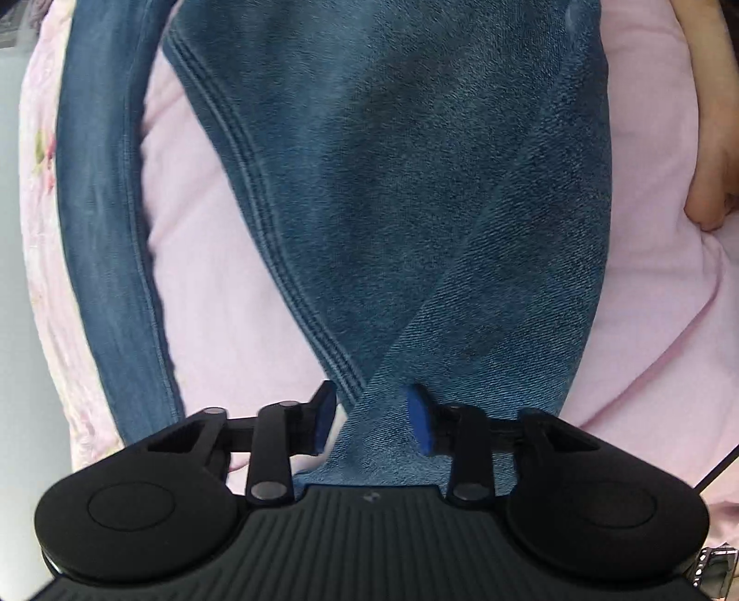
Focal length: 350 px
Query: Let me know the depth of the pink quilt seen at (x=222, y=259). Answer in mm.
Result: Maybe 172mm.
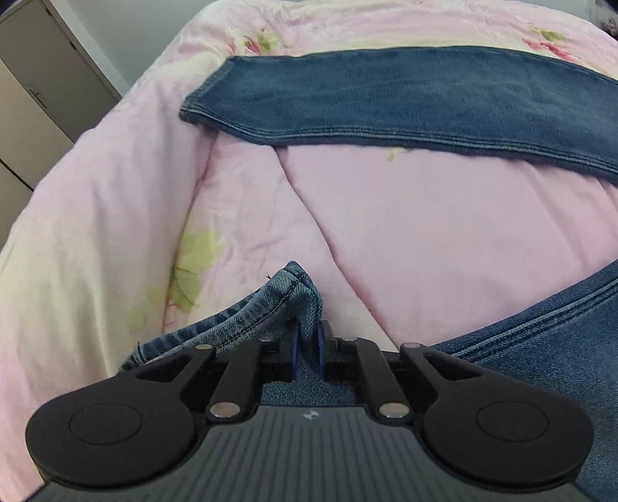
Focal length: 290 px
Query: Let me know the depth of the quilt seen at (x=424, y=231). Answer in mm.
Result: Maybe 207mm.
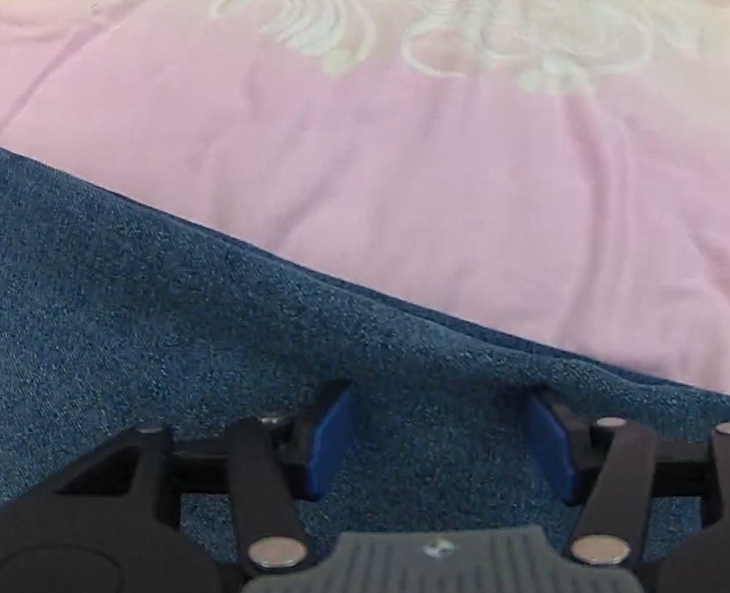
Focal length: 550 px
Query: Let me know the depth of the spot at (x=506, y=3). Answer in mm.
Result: Maybe 247mm.
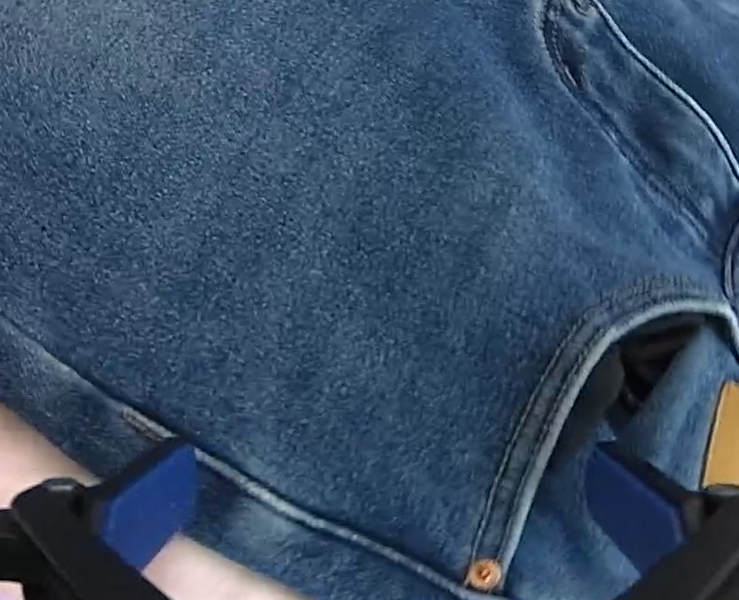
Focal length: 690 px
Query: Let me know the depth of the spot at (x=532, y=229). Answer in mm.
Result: Maybe 196mm.
